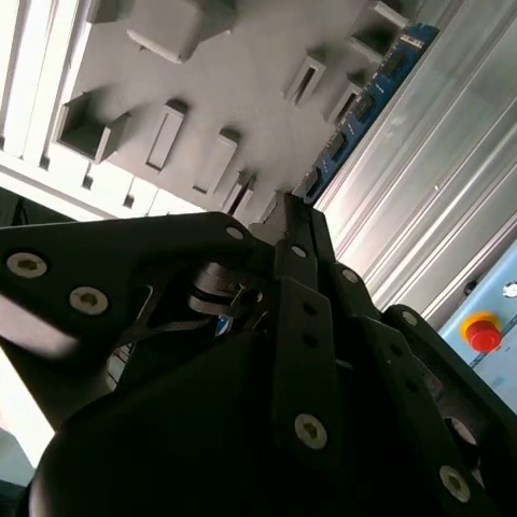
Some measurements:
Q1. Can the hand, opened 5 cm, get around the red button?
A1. yes

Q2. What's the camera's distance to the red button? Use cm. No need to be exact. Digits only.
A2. 39

